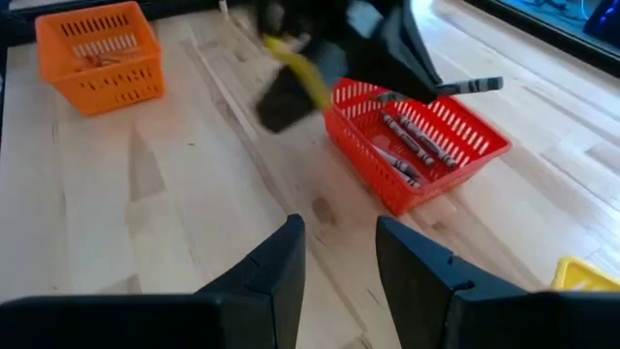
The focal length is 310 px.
Annotating this image, I draw a line starting at the gripper and ending at the grey crayon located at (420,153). Does it head left or right?
(a) left
(b) right
=> (b) right
Hand placement for shoving the grey crayon toward the gripper: left or right side of it, from the camera's view?
(a) left
(b) right
=> (b) right
